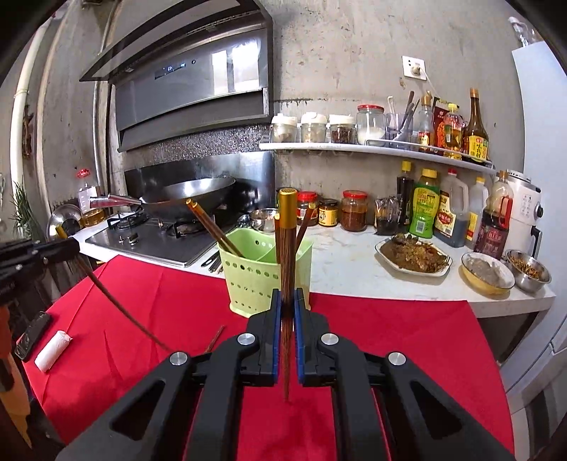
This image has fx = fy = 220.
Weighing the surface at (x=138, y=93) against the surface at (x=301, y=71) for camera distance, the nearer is the surface at (x=301, y=71).
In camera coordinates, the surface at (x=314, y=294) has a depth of 42.6 cm.
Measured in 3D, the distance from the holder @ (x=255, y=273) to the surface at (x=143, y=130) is 102.3 cm.
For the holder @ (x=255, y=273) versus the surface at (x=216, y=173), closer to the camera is the holder @ (x=255, y=273).
